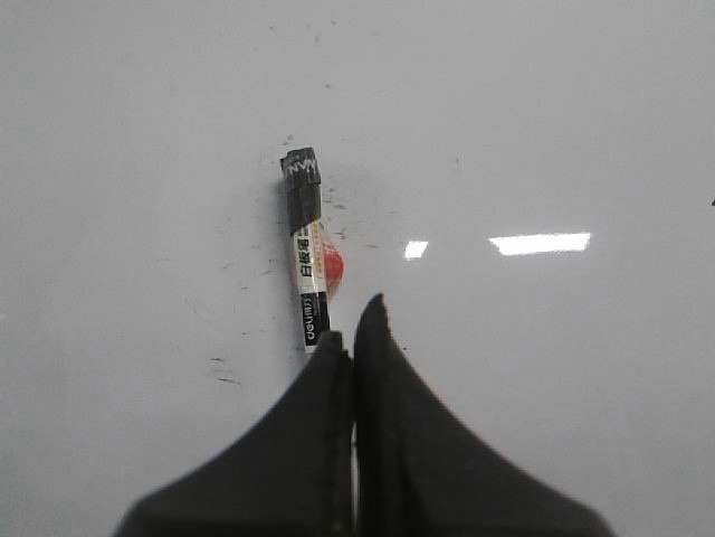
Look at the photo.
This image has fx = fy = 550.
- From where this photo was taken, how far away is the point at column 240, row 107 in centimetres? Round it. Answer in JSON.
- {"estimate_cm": 33}
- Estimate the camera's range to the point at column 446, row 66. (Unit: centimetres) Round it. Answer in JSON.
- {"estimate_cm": 33}
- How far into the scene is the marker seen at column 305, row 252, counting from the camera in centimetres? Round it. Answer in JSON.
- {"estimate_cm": 30}
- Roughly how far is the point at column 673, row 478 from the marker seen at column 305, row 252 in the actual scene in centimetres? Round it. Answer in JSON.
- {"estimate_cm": 24}
